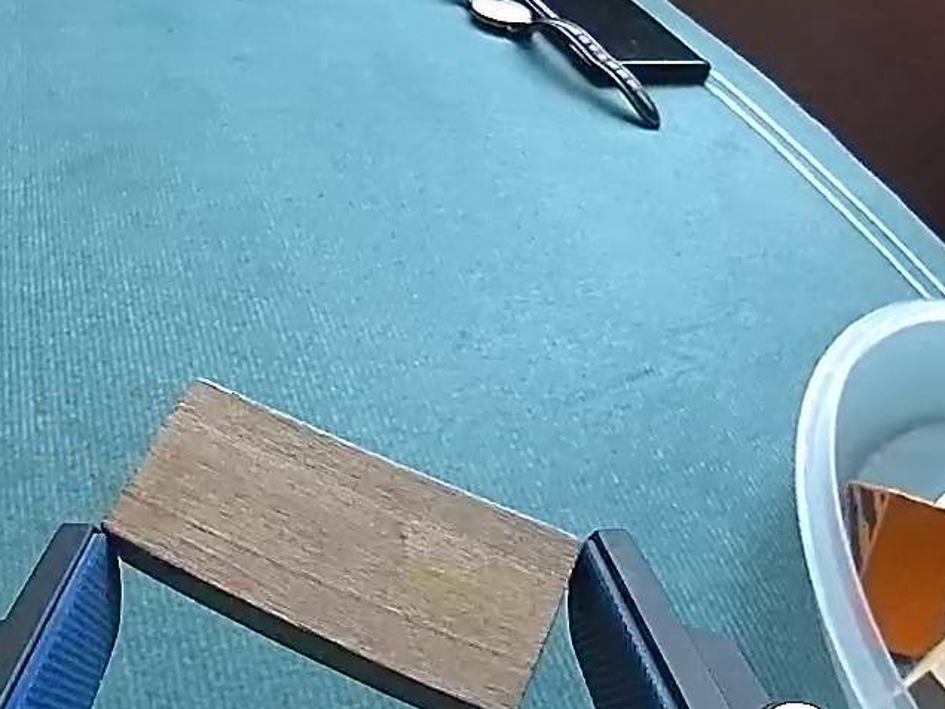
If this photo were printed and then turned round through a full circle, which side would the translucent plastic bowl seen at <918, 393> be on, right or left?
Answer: Right.
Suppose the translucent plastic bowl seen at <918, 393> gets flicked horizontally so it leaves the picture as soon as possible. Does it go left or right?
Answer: Right.
